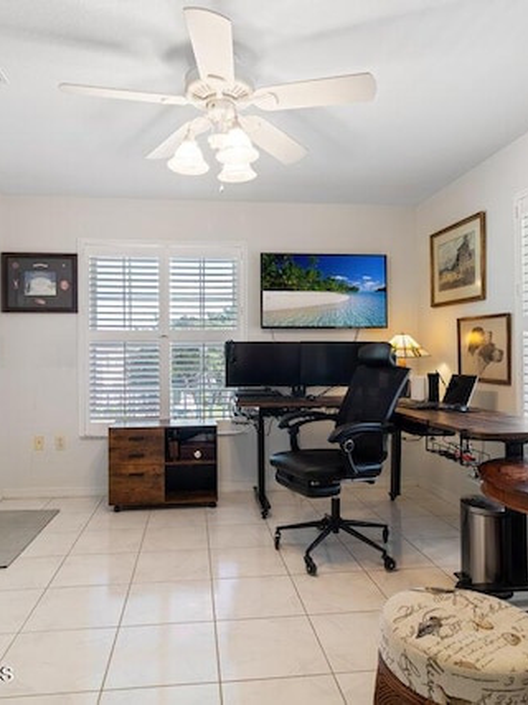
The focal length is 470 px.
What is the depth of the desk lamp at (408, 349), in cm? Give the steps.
Edges: (394, 334), (411, 366)
Physical size: about 27.0 cm
Apparent size = sqrt((411 - 394)^2 + (366 - 334)^2) = 36 px
Depth = focal length * physical size / apparent size = 470 * 27.0 / 36 = 352.5 cm
